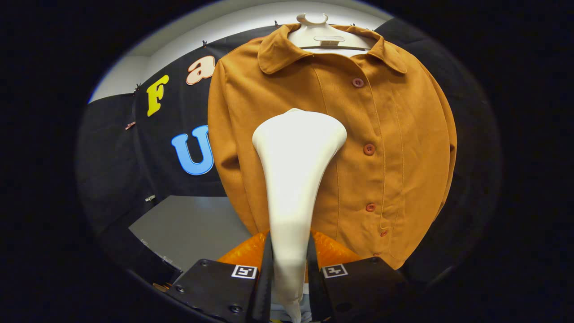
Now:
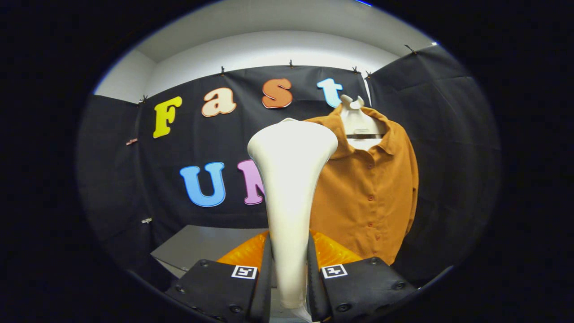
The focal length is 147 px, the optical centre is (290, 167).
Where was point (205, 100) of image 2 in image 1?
[189, 71]
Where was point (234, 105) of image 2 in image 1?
[215, 67]
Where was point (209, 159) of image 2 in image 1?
[195, 123]
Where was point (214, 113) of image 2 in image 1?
[197, 79]
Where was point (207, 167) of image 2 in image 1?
[194, 132]
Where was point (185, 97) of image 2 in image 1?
[172, 72]
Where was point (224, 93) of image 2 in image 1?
[206, 60]
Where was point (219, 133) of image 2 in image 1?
[203, 96]
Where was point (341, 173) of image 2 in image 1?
[294, 97]
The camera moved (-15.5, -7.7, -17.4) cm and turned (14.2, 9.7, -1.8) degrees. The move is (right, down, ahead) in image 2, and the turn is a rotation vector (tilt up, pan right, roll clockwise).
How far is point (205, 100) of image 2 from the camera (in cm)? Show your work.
In image 1: (189, 71)
Lens distortion: too large to triangulate
Estimated depth ≈ 77.8 cm
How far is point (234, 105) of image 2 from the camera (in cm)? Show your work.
In image 1: (215, 67)
Lens distortion: too large to triangulate
Estimated depth ≈ 82.2 cm
